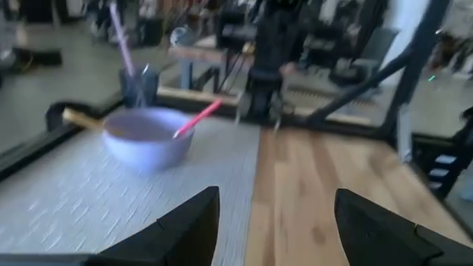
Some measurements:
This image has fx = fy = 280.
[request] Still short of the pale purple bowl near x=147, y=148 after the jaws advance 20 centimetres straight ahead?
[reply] yes
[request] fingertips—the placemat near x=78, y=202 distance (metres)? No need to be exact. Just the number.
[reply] 0.39
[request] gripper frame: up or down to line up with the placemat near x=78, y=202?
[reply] down
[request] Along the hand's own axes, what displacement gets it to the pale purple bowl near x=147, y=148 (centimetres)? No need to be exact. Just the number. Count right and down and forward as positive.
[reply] -18, 8, 30
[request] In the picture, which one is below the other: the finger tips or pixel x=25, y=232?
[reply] pixel x=25, y=232
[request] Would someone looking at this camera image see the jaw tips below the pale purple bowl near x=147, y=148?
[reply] yes
